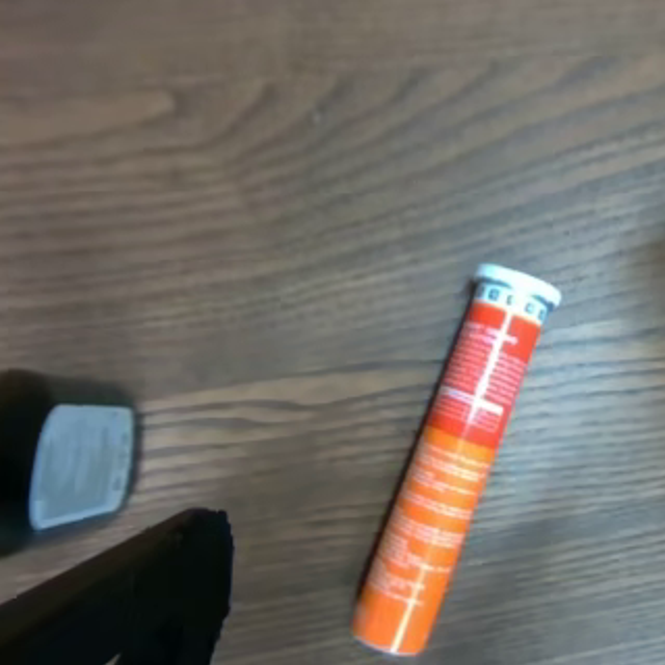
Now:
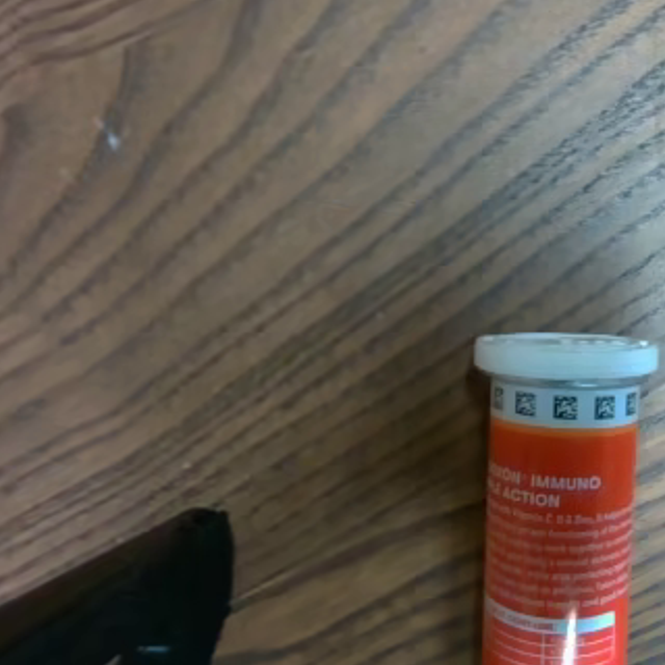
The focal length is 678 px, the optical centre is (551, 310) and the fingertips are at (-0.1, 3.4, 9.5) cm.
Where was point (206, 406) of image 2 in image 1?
[314, 263]
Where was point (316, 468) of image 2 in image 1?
[361, 314]
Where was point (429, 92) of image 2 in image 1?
[486, 152]
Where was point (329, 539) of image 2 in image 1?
[351, 355]
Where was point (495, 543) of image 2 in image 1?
[455, 358]
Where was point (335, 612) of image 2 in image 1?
[341, 394]
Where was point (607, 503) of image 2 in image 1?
[516, 353]
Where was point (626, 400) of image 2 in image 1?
[539, 311]
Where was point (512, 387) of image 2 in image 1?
[490, 285]
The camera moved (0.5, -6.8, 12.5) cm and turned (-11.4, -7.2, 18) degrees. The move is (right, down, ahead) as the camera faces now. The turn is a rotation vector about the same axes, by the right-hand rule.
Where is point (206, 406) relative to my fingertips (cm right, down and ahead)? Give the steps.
In image 1: (314, 263)
Lens distortion: small
With the camera's turn undone = (314, 263) rotated by (11.4, 7.2, -18) degrees = (377, 193)
Shift in y = 193 - 406 = -213 px
Pixels from centre = 193 - 310 = -117 px
Depth = (focal length × move down - pixels from centre × move ahead) / shift = (678 × (-6.8) - (-117) × 12.5) / (-213) = (-4610.4 - (-1462.5)) / (-213) = -3147.9 / (-213) = 14.8 cm
Right of the camera = (x - centre x) × depth / focal length = (206 - 551) × 14.8 / 678 = -7.5 cm
Down from the camera = (y - centre y) × depth / focal length = (406 - 310) × 14.8 / 678 = 2.1 cm
Offset = (right, down, depth) - fingertips = (-7.5, 2.1, 14.8) - (-0.1, 3.4, 9.5) = (-7.4, -1.3, 5.3) cm
Would closing now pinch that exact spot? no
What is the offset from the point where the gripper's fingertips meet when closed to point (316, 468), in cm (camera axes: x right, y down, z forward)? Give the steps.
In image 1: (361, 314)
Lens distortion: small
With the camera's turn undone = (361, 314) rotated by (11.4, 7.2, -18) degrees = (437, 226)
Shift in y = 226 - 468 = -242 px
Pixels from centre = 226 - 310 = -84 px
Depth = (focal length × move down - pixels from centre × move ahead) / shift = (678 × (-6.8) - (-84) × 12.5) / (-242) = (-4610.4 - (-1050)) / (-242) = -3560.4 / (-242) = 14.7 cm
Right of the camera = (x - centre x) × depth / focal length = (316 - 551) × 14.7 / 678 = -5.1 cm
Down from the camera = (y - centre y) × depth / focal length = (468 - 310) × 14.7 / 678 = 3.4 cm
Offset = (right, down, depth) - fingertips = (-5.1, 3.4, 14.7) - (-0.1, 3.4, 9.5) = (-5.0, 0.0, 5.2) cm
Would closing now pinch that exact spot? no
